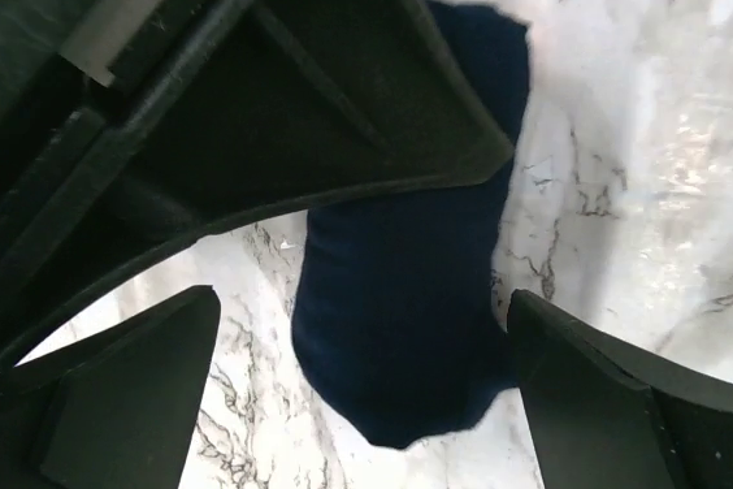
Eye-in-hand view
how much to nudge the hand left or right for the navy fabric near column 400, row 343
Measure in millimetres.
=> 13 millimetres right to line up with the navy fabric near column 400, row 343.
